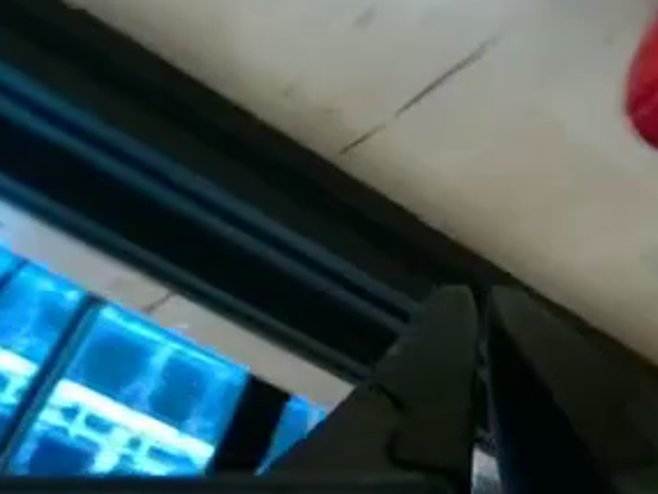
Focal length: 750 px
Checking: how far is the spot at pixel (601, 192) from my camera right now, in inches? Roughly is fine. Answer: About 6 inches.
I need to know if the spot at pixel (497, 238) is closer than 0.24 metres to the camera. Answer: Yes.
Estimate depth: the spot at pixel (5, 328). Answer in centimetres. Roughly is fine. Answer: About 224 centimetres.
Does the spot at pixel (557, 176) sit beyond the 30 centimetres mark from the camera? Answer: No.
